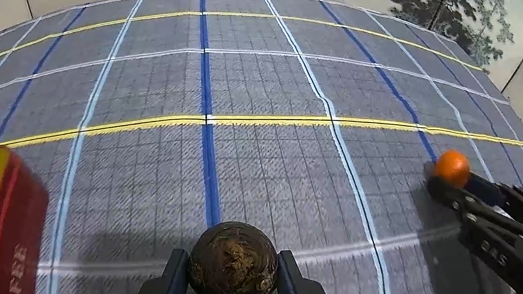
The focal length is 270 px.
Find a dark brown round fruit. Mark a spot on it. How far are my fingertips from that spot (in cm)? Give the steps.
Where the fingertips would meet: at (229, 256), depth: about 13.1 cm
Dark brown round fruit: at (233, 258), depth: about 10.0 cm
Ahead = object depth - fingertip depth = 10.0 - 13.1 = -3.1 cm
Right of the fingertips: about 0.1 cm
Down from the fingertips: about -0.7 cm
Straight-line distance = sqrt(ahead^2 + right^2 + down^2) = sqrt((-3.1)^2 + 0.1^2 + (-0.7)^2) = 3.2 cm
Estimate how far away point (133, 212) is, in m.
0.159
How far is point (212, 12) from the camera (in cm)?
31.3
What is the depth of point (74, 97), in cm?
21.3
